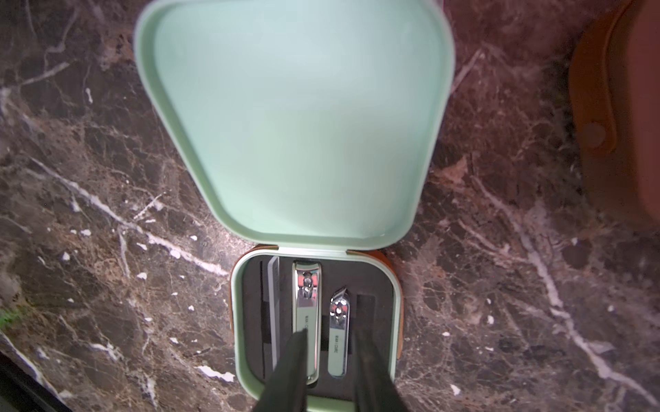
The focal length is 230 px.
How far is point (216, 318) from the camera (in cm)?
17.9
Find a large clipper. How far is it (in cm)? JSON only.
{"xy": [306, 303], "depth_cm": 14.7}
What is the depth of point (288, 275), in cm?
15.0
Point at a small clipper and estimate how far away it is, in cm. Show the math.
Pixel: (339, 331)
Edge pixels: (336, 377), (341, 290)
Size in pixels = √((341 - 336)² + (377 - 290)²) = 87 px
Real size ≈ 6.0 cm
Depth = focal length × real size / size in pixels = 230 × 6.0 / 87 = 15.9 cm
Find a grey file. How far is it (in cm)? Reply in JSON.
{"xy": [273, 303], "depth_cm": 15.1}
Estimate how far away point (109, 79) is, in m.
0.158
